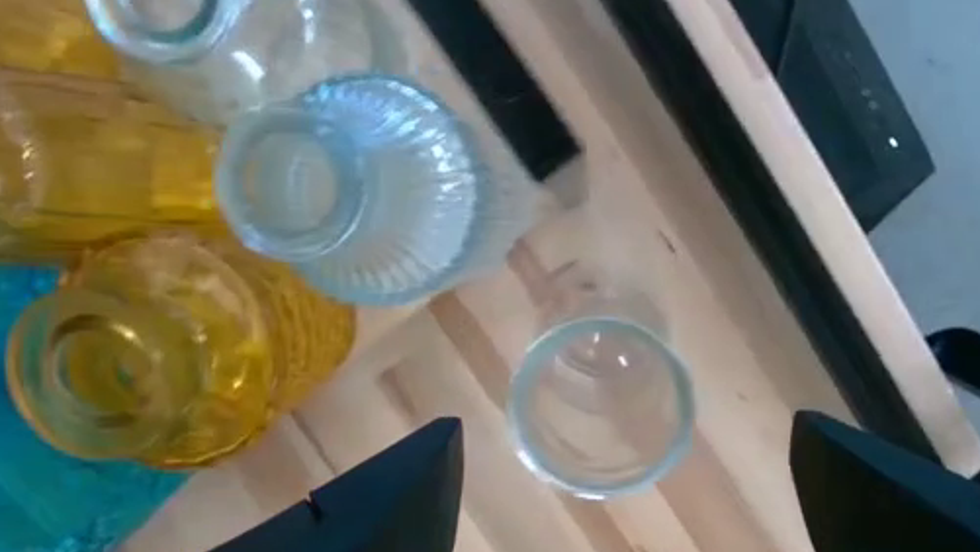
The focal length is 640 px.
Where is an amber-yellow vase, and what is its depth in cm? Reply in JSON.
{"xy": [178, 341], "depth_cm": 16.1}
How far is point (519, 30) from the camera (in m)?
0.276
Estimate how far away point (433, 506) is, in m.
0.088
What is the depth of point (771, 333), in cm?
29.4
